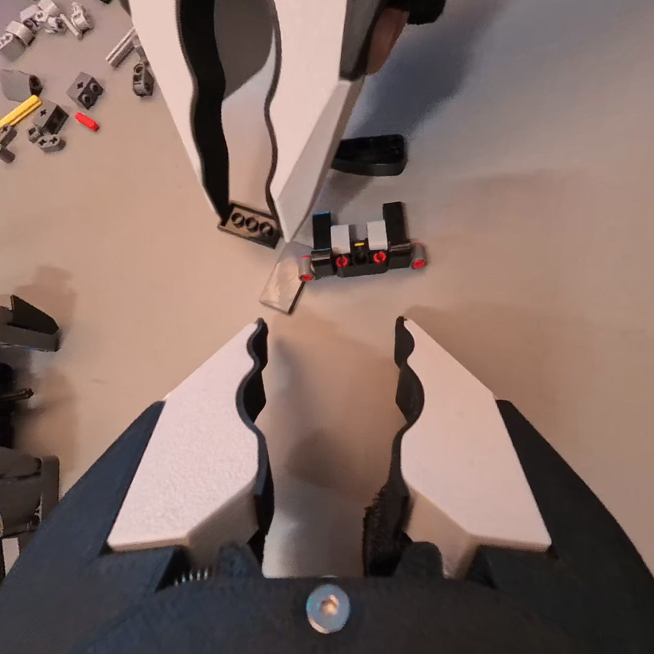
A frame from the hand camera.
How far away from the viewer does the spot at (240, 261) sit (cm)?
18 cm
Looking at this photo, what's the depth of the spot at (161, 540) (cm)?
6 cm
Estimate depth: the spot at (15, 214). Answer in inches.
8 in
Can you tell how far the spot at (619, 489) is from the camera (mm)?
122 mm
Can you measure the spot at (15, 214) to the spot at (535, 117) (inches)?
11 in
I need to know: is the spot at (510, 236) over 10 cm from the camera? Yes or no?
yes
